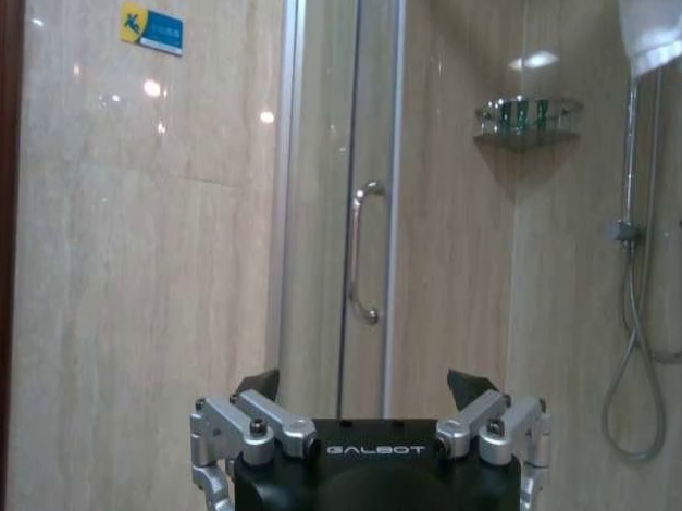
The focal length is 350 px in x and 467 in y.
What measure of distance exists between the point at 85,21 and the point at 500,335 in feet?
4.273

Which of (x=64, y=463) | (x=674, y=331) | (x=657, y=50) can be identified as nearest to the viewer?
(x=657, y=50)

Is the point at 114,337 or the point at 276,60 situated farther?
the point at 276,60

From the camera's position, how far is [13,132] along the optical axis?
26.29 inches

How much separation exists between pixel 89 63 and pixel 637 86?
125.9 cm

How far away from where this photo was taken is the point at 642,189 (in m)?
0.877

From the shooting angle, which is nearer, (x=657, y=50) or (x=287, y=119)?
(x=657, y=50)

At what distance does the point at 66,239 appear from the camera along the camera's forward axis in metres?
0.716

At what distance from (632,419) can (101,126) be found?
4.342 ft

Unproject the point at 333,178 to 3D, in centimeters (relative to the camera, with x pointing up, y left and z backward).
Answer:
(15.2, 2.2, -93.4)

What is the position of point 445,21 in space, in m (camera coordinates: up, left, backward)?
(0.547, -0.323, -1.097)

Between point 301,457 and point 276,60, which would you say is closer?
point 301,457

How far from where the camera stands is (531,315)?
1.138 meters

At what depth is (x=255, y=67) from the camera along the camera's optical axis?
0.864 metres

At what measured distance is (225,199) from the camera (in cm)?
83.7

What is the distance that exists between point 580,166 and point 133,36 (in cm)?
119.4

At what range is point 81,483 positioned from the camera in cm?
72.9

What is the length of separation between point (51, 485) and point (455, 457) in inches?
35.64

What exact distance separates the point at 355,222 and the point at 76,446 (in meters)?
0.696

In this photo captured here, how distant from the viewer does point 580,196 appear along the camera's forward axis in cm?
102.4

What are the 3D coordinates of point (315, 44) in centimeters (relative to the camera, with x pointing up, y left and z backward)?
(40.5, 6.6, -90.5)

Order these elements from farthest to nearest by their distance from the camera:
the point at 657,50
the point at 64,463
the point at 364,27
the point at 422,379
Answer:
the point at 422,379 > the point at 64,463 > the point at 364,27 > the point at 657,50

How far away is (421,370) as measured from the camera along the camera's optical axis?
1.073 metres
